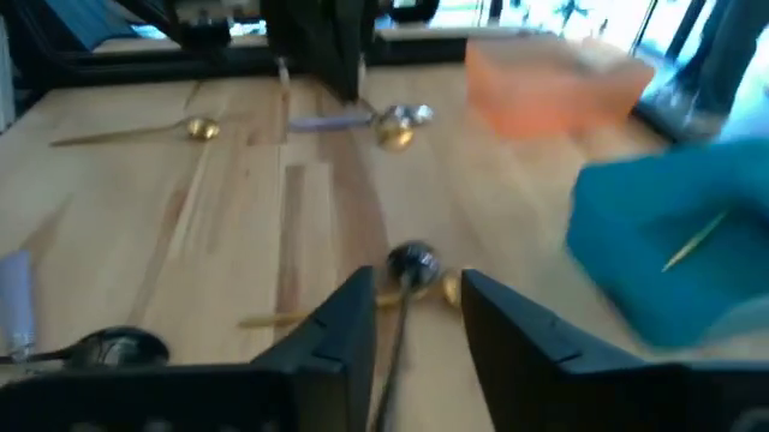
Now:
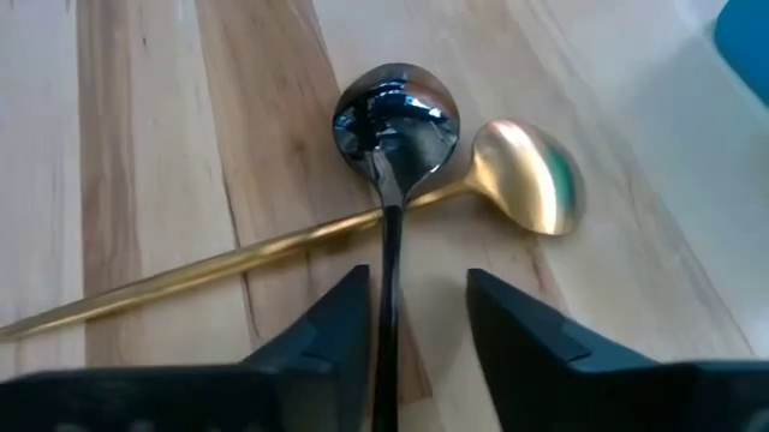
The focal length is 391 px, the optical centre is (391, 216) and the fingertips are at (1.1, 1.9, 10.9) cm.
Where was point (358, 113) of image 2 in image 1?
[397, 257]
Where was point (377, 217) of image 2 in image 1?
[400, 300]
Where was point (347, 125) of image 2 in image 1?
[393, 261]
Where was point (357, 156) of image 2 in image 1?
[397, 275]
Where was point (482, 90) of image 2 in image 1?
[452, 255]
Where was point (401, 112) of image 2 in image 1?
[417, 260]
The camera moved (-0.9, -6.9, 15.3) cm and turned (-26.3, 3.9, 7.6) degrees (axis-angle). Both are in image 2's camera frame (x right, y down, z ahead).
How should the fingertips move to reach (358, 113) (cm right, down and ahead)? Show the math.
Same point in image 1: (397, 257)
Lens distortion: small
Without the rotation = (397, 257) rotated by (26.3, -3.9, -7.6) degrees = (363, 72)
Shift in y = 72 - 113 = -41 px
Pixels from centre = 72 - 216 = -144 px
Depth = (focal length * move down - pixels from centre * move ahead) / shift = (391 * (-6.9) - (-144) * 15.3) / (-41) = (-2697.9 - (-2203.2)) / (-41) = -494.7 / (-41) = 12.1 cm
Right of the camera = (x - centre x) * depth / focal length = (358 - 391) * 12.1 / 391 = -1.0 cm
Down from the camera = (y - centre y) * depth / focal length = (113 - 216) * 12.1 / 391 = -3.2 cm
From the fingertips = (right, down, depth) - fingertips = (-1.0, -3.2, 12.1) - (1.1, 1.9, 10.9) = (-2.1, -5.1, 1.2) cm
Would the fingertips close on that exact spot? no
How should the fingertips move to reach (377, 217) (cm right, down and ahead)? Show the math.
Same point in image 1: (400, 300)
Lens distortion: small
Without the rotation = (400, 300) rotated by (26.3, -3.9, -7.6) degrees = (372, 118)
Shift in y = 118 - 217 = -99 px
Pixels from centre = 118 - 216 = -98 px
Depth = (focal length * move down - pixels from centre * move ahead) / shift = (391 * (-6.9) - (-98) * 15.3) / (-99) = (-2697.9 - (-1499.4)) / (-99) = -1198.5 / (-99) = 12.1 cm
Right of the camera = (x - centre x) * depth / focal length = (377 - 391) * 12.1 / 391 = -0.4 cm
Down from the camera = (y - centre y) * depth / focal length = (217 - 216) * 12.1 / 391 = 0.0 cm
From the fingertips = (right, down, depth) - fingertips = (-0.4, 0.0, 12.1) - (1.1, 1.9, 10.9) = (-1.5, -1.9, 1.2) cm
Would the fingertips close on that exact spot? no
